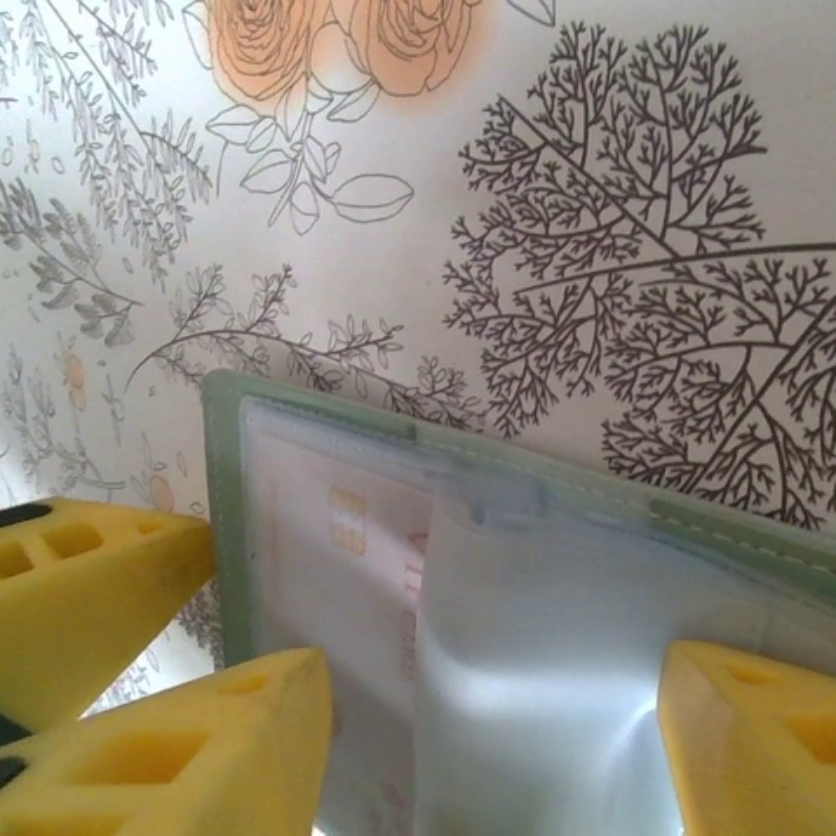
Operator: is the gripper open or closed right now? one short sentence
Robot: the gripper is open, with a wide gap between its fingers.
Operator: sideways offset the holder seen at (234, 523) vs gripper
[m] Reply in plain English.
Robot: The arm's lateral step to align the jaws with the holder seen at (234, 523) is 0.057 metres to the left.
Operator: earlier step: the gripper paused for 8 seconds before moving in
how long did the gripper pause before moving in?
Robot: 8 seconds
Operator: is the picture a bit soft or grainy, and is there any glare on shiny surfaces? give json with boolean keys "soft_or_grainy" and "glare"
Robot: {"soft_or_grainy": true, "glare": true}
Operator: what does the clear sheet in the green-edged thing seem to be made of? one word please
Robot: plastic
